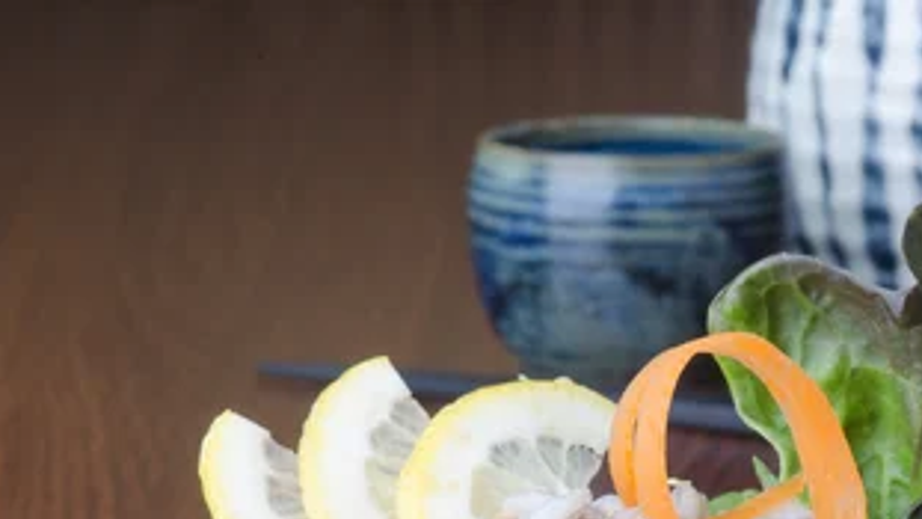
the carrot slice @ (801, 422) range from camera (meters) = 0.656
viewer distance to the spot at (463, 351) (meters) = 1.094
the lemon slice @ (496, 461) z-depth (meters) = 0.688
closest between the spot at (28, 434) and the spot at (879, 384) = spot at (879, 384)
